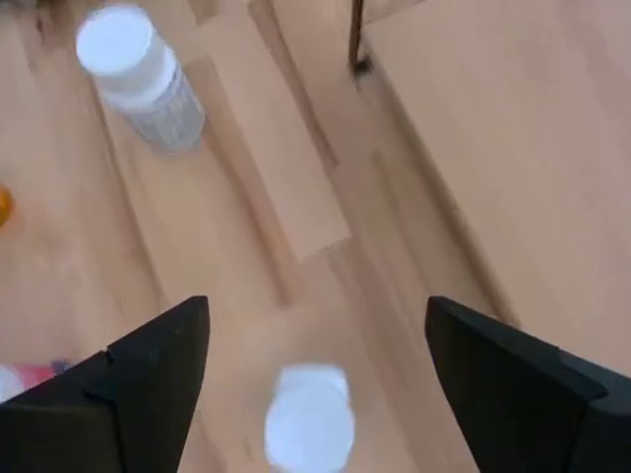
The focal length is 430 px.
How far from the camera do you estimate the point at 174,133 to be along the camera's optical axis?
0.286 meters

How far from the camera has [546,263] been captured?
0.791ft

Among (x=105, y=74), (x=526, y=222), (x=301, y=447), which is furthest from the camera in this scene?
(x=526, y=222)

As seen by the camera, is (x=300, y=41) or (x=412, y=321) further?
(x=300, y=41)

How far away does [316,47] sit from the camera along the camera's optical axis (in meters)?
0.327

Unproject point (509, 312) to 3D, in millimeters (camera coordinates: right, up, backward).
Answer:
(104, -41, -239)

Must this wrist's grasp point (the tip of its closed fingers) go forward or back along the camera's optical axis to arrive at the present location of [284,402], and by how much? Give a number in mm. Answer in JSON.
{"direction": "forward", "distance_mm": 78}

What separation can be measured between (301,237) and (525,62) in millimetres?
175

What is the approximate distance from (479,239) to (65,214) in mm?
281

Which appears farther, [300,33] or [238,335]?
[300,33]

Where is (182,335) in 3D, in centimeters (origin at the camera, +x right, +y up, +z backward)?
(-2.6, -1.9, -8.2)

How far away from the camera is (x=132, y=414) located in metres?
0.062

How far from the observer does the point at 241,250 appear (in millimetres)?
292

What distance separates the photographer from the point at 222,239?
29.4cm

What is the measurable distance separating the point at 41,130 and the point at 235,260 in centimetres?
19.0

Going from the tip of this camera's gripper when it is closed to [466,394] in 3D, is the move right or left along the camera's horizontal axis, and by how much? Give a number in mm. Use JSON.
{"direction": "right", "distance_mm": 29}

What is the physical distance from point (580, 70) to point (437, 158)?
0.103 meters

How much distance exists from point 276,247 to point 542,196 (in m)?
0.162

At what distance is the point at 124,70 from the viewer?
21.9cm

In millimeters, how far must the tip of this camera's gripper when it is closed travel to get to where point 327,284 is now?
176

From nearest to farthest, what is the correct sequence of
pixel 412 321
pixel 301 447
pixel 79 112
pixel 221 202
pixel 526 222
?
pixel 301 447, pixel 526 222, pixel 412 321, pixel 221 202, pixel 79 112

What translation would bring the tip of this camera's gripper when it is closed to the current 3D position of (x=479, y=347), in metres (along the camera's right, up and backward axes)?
(0.030, -0.003, 0.024)

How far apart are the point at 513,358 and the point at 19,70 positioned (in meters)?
0.408

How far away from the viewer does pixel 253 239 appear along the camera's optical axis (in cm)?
29.3

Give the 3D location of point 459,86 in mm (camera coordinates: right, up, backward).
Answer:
(87, 91, -267)

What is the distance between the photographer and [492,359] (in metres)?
0.082

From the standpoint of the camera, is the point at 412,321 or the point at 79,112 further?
the point at 79,112
